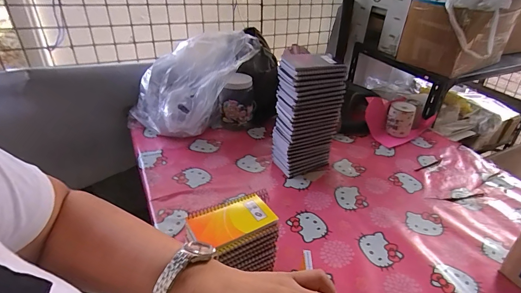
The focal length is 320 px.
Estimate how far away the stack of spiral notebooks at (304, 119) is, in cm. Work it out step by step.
Endpoints: (296, 46), (285, 176)
Real span ≈ 33.1 cm
Span in pixels = √((296 − 285)² + (176 − 46)²) = 130 px
Depth = focal length × real span / span in pixels = 320 × 33.1 / 130 = 81.5 cm
